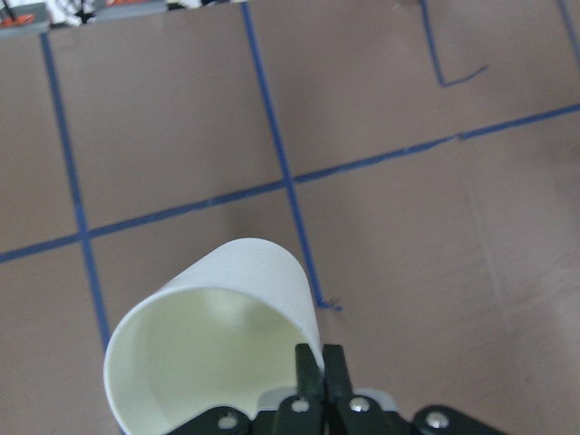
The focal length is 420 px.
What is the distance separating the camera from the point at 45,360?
0.430 m

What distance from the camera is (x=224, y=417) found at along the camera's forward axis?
4.14 inches

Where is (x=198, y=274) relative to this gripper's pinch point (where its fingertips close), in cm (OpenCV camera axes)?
(-4.9, -3.6, 0.3)

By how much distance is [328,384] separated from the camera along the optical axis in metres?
0.129

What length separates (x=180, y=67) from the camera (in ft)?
1.625

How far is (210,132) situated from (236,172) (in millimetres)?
56

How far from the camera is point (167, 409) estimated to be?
0.175 meters

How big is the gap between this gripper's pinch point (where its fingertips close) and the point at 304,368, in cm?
2.5

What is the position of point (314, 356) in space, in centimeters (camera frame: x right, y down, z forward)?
(0.8, 4.7, 14.5)

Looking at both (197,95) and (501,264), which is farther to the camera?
(501,264)

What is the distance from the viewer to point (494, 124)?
55.5 centimetres

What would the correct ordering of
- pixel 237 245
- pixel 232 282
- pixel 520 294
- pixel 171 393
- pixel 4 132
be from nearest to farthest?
pixel 232 282
pixel 171 393
pixel 237 245
pixel 4 132
pixel 520 294

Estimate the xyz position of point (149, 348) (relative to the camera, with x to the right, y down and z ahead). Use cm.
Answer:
(-6.2, 5.6, 18.2)

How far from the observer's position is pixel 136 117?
1.575 feet

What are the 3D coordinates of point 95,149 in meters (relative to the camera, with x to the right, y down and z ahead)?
(-0.219, -0.078, 0.469)

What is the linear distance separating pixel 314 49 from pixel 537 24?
325mm

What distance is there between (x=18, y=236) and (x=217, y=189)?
21.4cm

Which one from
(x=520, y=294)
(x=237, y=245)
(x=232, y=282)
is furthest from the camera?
(x=520, y=294)

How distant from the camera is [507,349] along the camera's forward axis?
52.1 cm

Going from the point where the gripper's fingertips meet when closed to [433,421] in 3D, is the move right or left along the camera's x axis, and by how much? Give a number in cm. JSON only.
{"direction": "right", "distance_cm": 2.3}

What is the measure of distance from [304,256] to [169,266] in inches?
5.96

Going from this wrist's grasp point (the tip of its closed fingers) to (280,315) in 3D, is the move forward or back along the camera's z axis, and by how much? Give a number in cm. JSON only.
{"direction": "forward", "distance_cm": 6.1}

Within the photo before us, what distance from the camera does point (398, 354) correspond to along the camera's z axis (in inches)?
19.56

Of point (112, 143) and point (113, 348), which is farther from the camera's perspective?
point (112, 143)

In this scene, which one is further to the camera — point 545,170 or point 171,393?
point 545,170

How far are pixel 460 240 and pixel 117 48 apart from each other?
1.554 ft

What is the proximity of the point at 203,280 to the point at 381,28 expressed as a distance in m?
0.501
